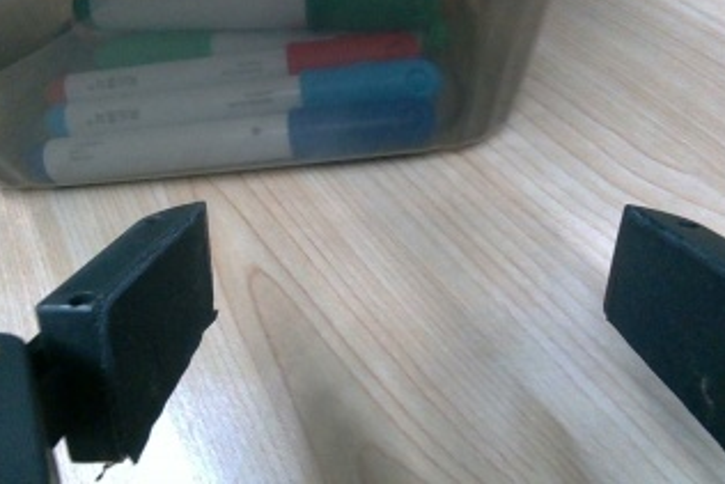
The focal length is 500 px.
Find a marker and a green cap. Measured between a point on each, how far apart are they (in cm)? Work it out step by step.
Marker: pixel (398, 79), depth ≈ 16.5 cm
Green cap: pixel (138, 49), depth ≈ 18.4 cm
Difference across the image ≈ 9.6 cm
Depth difference = 18.4 - 16.5 = 1.9 cm
Distance = √(difference across the image² + depth difference²) = √(9.6² + 1.9²) = 9.8 cm
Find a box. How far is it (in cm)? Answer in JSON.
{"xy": [196, 97], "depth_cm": 16.9}
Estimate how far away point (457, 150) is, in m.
0.173
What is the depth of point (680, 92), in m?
0.181
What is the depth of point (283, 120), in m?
0.160
